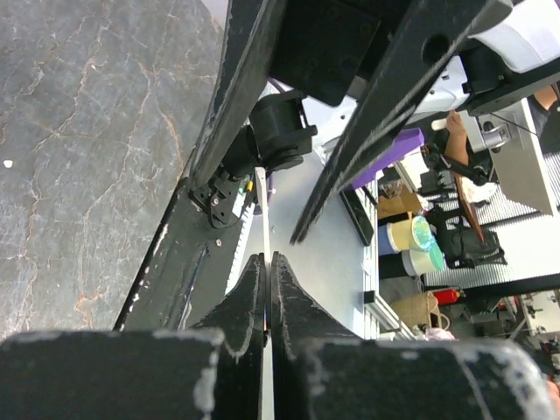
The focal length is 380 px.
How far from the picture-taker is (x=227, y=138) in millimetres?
149

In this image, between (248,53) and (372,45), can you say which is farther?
(372,45)

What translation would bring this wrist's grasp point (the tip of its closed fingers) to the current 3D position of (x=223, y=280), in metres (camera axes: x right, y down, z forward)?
(-0.068, 0.070, 0.332)

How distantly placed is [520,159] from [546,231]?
3262mm

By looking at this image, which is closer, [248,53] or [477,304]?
[248,53]

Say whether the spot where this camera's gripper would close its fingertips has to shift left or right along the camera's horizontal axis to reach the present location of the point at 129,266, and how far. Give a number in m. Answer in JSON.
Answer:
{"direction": "left", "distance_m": 0.147}

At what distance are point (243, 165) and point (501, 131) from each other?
0.715m

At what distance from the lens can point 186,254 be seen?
445 mm

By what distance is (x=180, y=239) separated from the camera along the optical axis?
1.453 feet

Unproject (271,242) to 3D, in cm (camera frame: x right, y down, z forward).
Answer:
(-1.4, 5.1, 59.2)

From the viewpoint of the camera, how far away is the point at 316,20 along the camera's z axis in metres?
0.160

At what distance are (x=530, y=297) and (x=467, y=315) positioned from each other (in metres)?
0.584

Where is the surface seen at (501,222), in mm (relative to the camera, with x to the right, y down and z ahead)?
(2168, 124, 3701)

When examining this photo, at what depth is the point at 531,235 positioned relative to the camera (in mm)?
3586

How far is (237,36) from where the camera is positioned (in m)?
0.130

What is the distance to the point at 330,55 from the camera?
16.9 cm

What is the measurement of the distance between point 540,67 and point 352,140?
1.271 feet

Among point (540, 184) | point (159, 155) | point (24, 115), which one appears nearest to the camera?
point (24, 115)

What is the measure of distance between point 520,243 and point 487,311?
72.2cm

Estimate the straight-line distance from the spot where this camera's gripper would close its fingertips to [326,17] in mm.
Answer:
103

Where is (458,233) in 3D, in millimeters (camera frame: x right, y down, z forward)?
(1474, 191, 3122)

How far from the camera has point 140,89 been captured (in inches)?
18.14

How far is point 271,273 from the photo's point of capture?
0.117 meters

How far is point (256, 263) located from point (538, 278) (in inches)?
159.58

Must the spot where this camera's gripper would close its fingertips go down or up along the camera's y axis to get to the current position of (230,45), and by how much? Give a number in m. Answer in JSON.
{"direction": "up", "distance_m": 0.077}

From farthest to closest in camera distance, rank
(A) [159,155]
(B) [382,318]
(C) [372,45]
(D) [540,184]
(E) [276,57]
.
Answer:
1. (D) [540,184]
2. (B) [382,318]
3. (A) [159,155]
4. (E) [276,57]
5. (C) [372,45]

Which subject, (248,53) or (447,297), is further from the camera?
(447,297)
